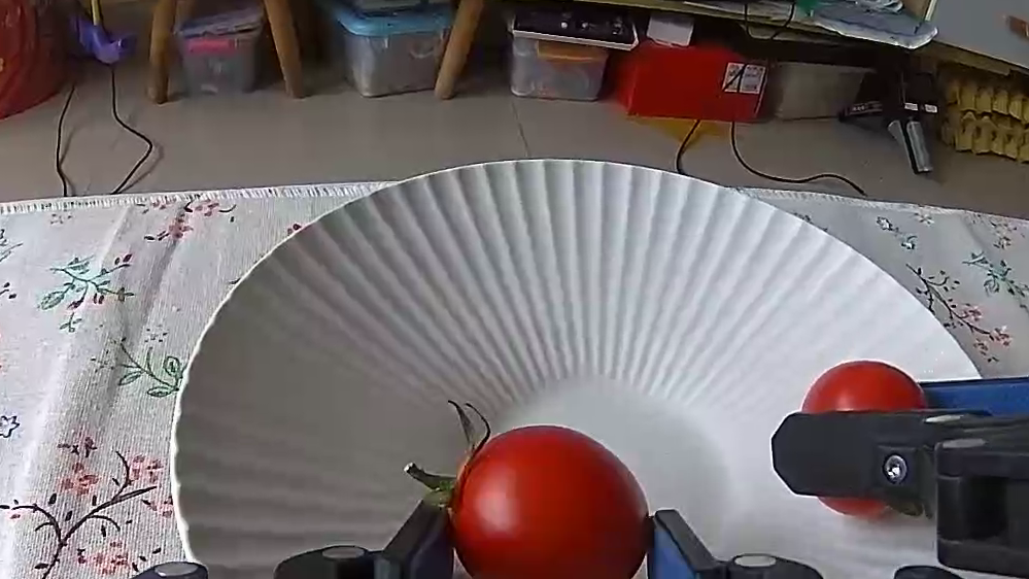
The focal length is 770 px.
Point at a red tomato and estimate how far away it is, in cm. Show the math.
Location: (549, 519)
Endpoints: (462, 462), (631, 578)
Size in pixels = sqrt((631 - 462)**2 + (578 - 462)**2) = 205 px
True size ~ 3.8 cm
Distance = focal length * true size / size in pixels = 770 * 3.8 / 205 = 14.3 cm
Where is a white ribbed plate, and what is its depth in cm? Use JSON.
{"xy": [324, 301], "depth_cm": 20.0}
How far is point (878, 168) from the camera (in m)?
1.15
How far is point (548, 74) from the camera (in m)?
1.10
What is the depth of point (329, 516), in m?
0.16
